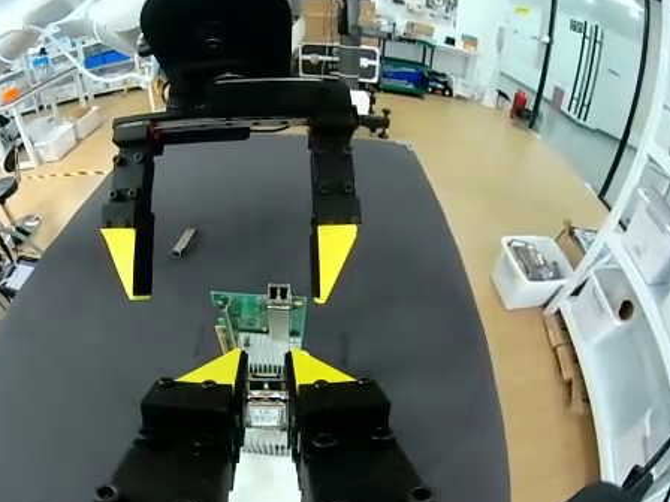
Q: Compute the depth of the silver optical module at [265, 413] in camera coordinates. A rough figure will do.
A: 10 cm
Q: what is distance of the point at [223, 410] to the camera
A rough figure will do.
A: 7 cm
Q: Estimate the depth separation of the point at [455, 9] relative to the point at [240, 266]. A rough figure will do.
A: 264 cm
Q: please estimate depth for the point at [428, 368]
A rough figure will do.
A: 33 cm
Q: Let me check the distance from the silver optical module at [265, 413] to the loose module at [181, 241]. A rough figure will do.
A: 38 cm
Q: Need depth of the loose module at [181, 241] from the camera. A rough figure will do.
A: 42 cm
